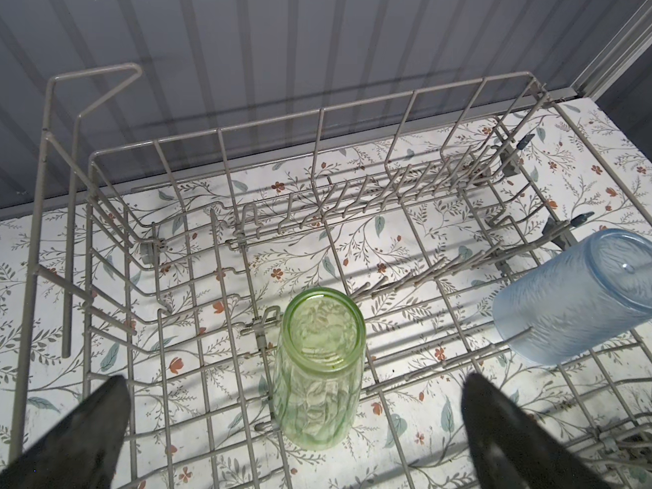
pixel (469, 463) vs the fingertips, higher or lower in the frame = lower
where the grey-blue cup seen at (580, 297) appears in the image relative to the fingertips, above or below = above
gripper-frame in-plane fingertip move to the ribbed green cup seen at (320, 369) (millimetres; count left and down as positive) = [-19, 101]
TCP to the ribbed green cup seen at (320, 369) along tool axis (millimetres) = 88
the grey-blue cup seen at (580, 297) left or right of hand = right
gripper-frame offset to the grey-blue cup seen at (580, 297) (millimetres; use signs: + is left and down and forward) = [-238, 100, 147]
